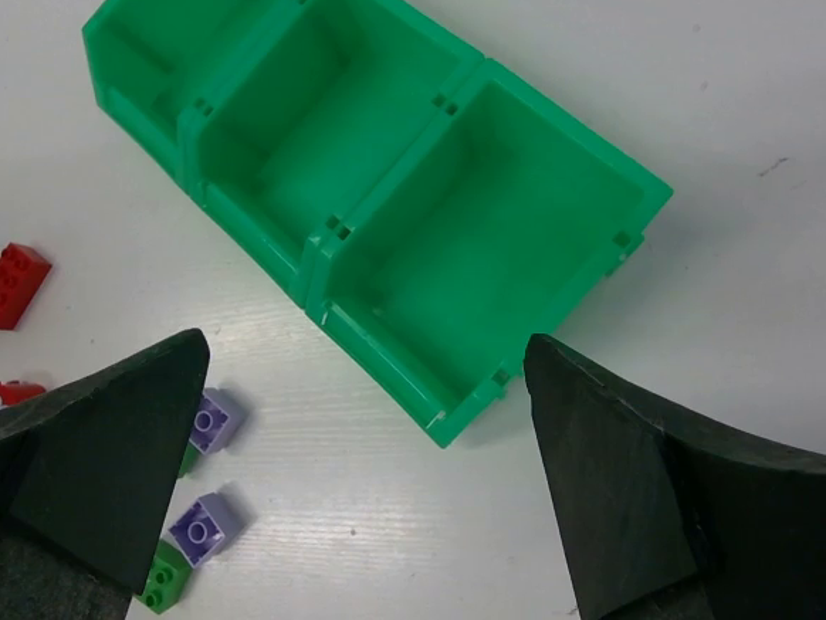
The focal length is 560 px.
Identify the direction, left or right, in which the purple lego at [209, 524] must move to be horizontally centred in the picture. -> Right
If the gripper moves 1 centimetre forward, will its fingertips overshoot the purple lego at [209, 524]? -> No
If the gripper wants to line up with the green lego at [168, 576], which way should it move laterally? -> Left
